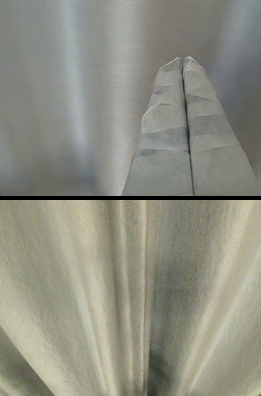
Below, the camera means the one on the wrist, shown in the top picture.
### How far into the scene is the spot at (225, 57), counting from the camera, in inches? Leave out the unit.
8.6

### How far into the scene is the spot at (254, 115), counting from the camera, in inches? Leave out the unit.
9.8

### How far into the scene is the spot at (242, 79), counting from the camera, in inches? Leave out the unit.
9.0

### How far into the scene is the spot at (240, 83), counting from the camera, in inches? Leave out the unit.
9.1

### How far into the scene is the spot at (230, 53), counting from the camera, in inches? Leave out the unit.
8.5

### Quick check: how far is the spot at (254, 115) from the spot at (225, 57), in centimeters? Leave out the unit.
6.3

